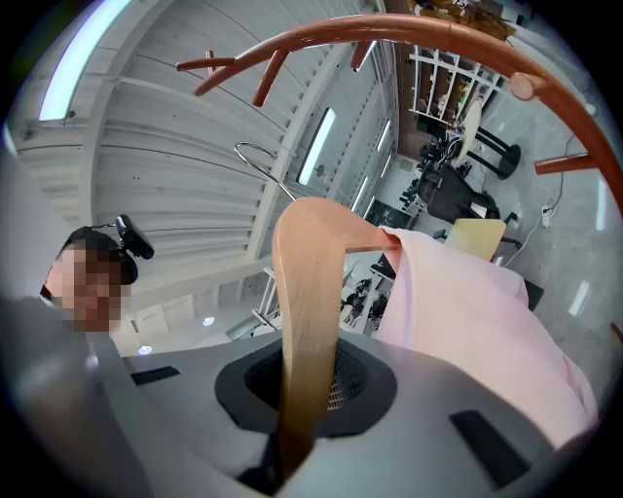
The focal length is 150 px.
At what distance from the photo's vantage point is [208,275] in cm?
156.1

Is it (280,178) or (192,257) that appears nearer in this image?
(192,257)

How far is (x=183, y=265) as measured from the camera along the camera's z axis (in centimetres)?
144.1

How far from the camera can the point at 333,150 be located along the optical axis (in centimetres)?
273.9

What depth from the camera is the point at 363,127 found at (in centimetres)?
302.7

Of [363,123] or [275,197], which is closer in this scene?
[275,197]

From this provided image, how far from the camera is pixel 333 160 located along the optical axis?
2956mm

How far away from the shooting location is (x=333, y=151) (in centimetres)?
275.7

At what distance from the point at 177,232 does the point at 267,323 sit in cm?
136.2

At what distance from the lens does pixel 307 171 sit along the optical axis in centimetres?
190.7

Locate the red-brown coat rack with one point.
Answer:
(420, 40)

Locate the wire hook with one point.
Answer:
(250, 162)

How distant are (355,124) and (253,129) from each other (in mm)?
2942

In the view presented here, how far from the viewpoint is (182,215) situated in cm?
119.8

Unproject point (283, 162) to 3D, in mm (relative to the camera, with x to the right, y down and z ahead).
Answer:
(-362, -1168, 1747)

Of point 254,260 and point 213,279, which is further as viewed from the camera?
point 254,260

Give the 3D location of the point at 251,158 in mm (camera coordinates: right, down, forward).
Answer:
(-707, -1112, 1505)

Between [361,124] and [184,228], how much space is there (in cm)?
422.3

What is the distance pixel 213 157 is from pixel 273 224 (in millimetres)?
1408
